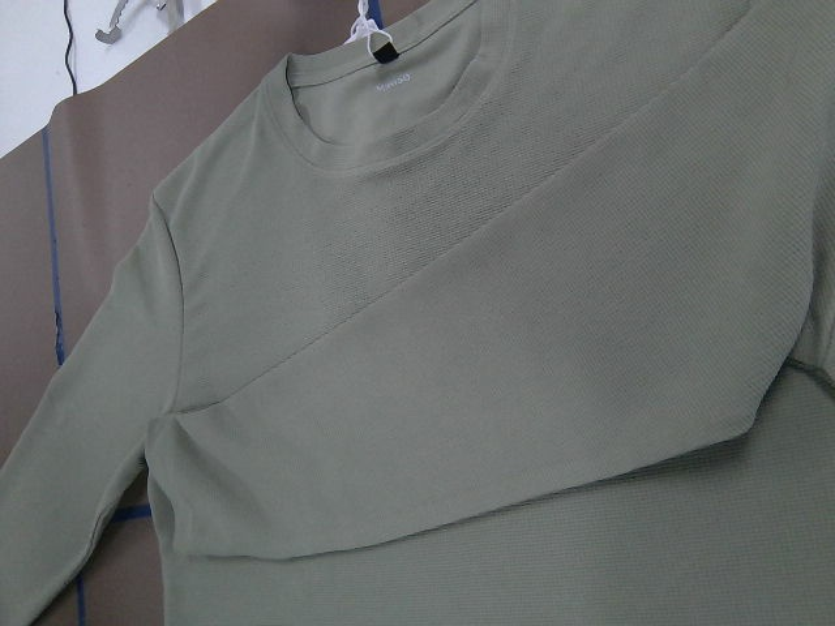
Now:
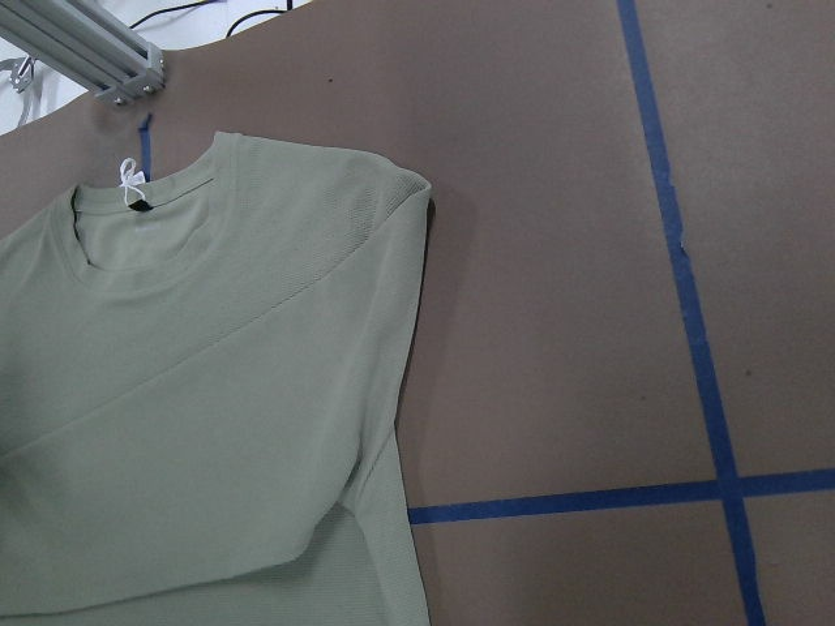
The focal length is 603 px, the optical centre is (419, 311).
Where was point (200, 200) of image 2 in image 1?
[464, 29]
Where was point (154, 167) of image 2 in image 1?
[385, 11]
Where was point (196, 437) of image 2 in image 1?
[524, 312]
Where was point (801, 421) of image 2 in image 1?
out of view
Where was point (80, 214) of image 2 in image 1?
[297, 90]
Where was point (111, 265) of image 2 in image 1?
[353, 137]
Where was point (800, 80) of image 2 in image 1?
out of view
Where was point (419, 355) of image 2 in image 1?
out of view
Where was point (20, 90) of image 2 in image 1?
[161, 7]
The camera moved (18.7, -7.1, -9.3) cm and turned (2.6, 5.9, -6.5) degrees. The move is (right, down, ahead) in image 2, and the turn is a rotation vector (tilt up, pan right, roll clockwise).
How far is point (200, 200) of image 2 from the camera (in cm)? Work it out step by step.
Same point in image 1: (464, 29)
Lens distortion: small
With the camera's turn undone = (464, 29) rotated by (-2.6, -5.9, 6.5) degrees = (431, 66)
Parallax in x = 431 - 200 = 231 px
Pixels from centre = 431 - 419 = 12 px
Depth = (focal length * move right - pixels from centre * move ahead) / parallax = (603 * 18.7 - 12 * (-9.3)) / 231 = (11276.1 - (-111.6)) / 231 = 11387.7 / 231 = 49.3 cm
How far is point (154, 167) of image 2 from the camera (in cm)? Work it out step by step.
Same point in image 1: (385, 11)
Lens distortion: small
With the camera's turn undone = (385, 11) rotated by (-2.6, -5.9, 6.5) degrees = (356, 37)
Parallax in x = 356 - 154 = 202 px
Pixels from centre = 356 - 419 = -63 px
Depth = (focal length * move right - pixels from centre * move ahead) / parallax = (603 * 18.7 - (-63) * (-9.3)) / 202 = (11276.1 - 585.9) / 202 = 10690.2 / 202 = 52.9 cm
